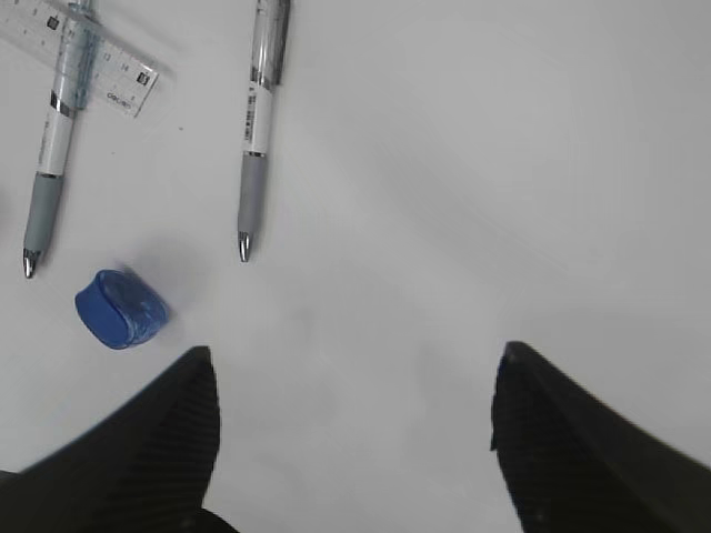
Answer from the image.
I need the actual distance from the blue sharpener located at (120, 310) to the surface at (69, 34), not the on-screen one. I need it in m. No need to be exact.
approx 0.13 m
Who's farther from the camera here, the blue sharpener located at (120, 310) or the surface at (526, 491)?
The blue sharpener located at (120, 310) is deeper.
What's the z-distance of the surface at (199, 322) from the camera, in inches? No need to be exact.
11 in.
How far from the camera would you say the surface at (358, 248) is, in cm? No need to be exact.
28 cm.
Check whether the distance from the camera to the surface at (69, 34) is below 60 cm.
Yes
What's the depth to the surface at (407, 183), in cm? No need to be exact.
I'd estimate 28 cm.
